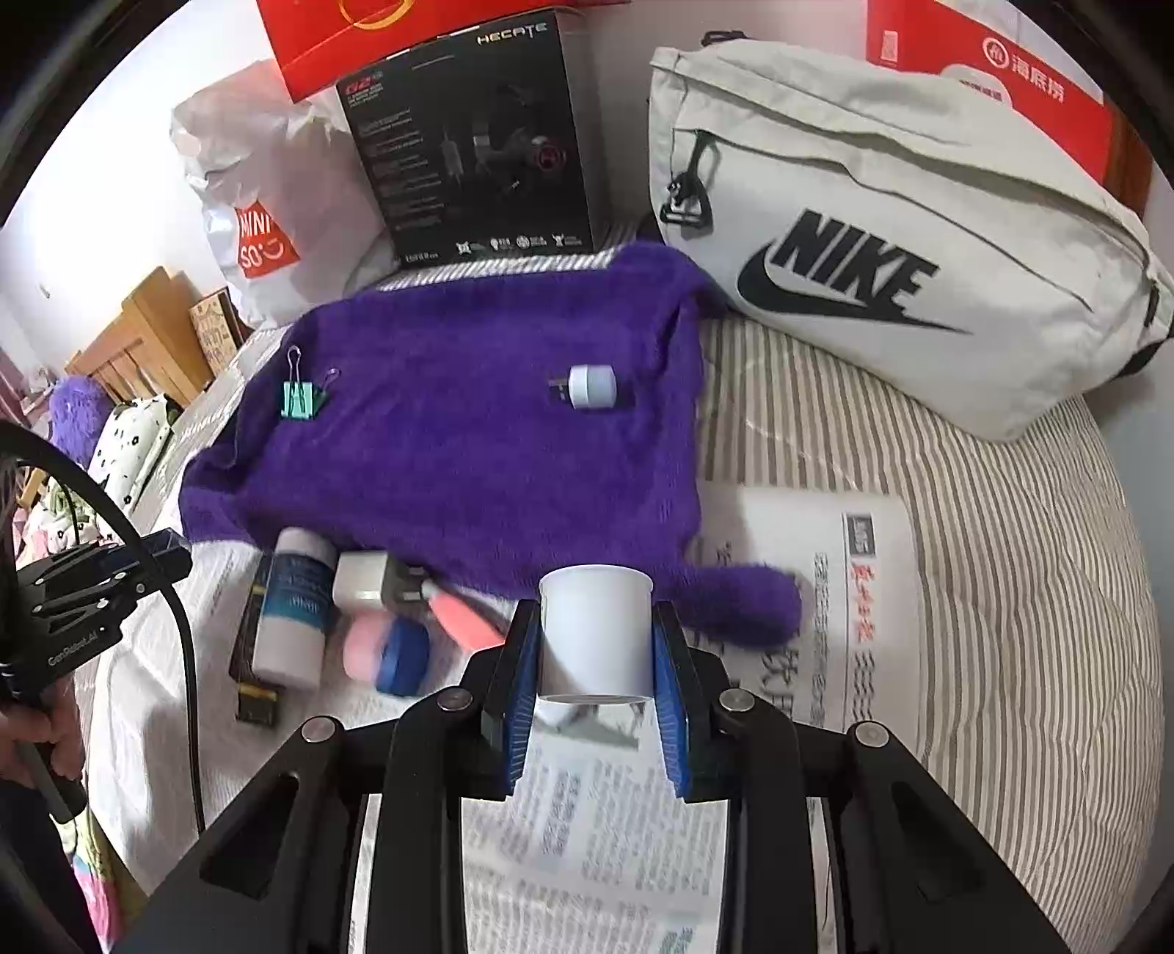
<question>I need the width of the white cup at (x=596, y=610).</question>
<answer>26 mm</answer>
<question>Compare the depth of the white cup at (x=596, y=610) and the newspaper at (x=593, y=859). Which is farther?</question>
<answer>the newspaper</answer>
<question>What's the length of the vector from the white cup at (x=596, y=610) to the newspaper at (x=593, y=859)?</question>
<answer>108 mm</answer>
